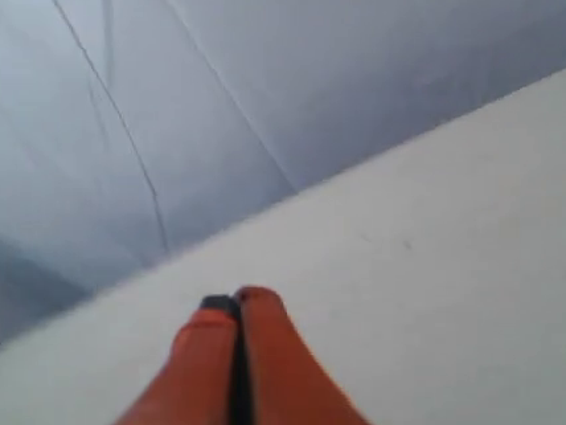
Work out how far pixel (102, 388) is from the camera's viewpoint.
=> 0.644m.
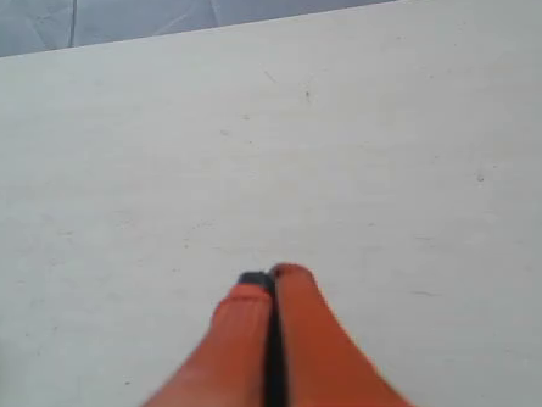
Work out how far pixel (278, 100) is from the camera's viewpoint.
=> 0.525m.
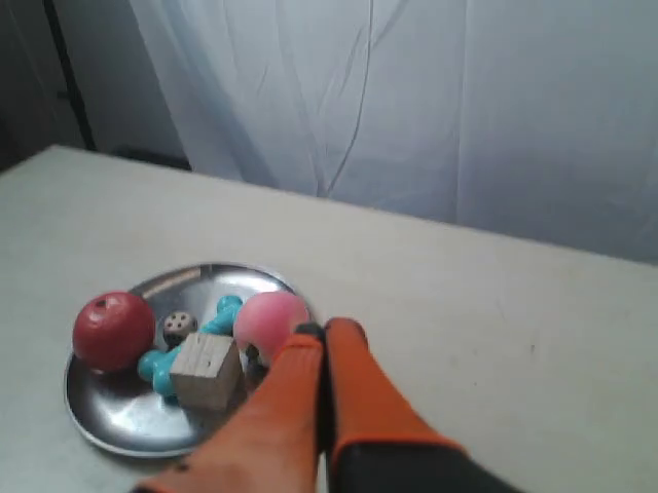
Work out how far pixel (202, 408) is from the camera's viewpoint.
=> 0.501m.
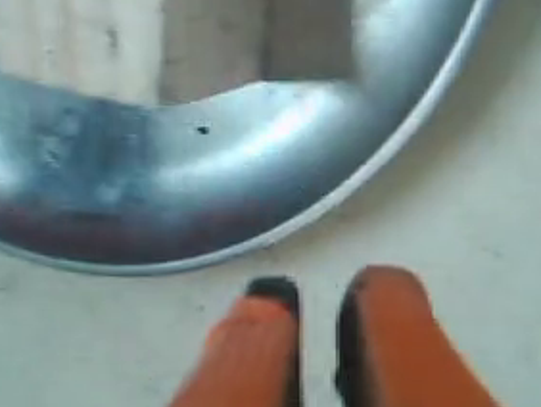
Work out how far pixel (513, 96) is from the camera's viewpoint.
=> 0.224m.
